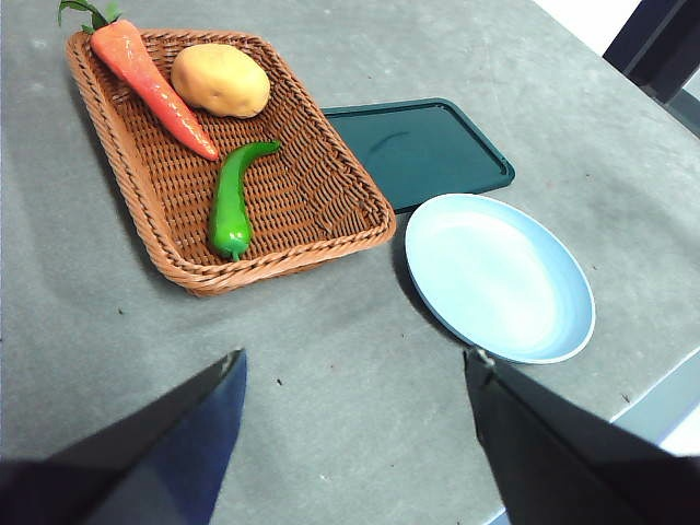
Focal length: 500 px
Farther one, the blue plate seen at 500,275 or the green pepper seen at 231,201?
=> Of the blue plate seen at 500,275 and the green pepper seen at 231,201, the camera is farther from the blue plate.
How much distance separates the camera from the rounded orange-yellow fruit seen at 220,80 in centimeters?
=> From the lens, the rounded orange-yellow fruit seen at 220,80 is about 45.5 centimetres away.
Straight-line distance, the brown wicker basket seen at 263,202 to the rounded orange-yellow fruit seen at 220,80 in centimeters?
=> Measured in 3D, the distance from the brown wicker basket seen at 263,202 to the rounded orange-yellow fruit seen at 220,80 is 12.1 centimetres.
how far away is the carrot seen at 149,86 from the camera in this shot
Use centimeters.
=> Seen from the camera, the carrot seen at 149,86 lies at a depth of 42.3 centimetres.
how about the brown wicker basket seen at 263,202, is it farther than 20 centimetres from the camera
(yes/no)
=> Yes
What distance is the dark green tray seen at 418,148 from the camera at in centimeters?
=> The camera is separated from the dark green tray seen at 418,148 by 59.1 centimetres.
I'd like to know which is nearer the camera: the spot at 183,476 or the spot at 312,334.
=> Looking at the spot at 183,476 and the spot at 312,334, the camera sits closer to the spot at 183,476.
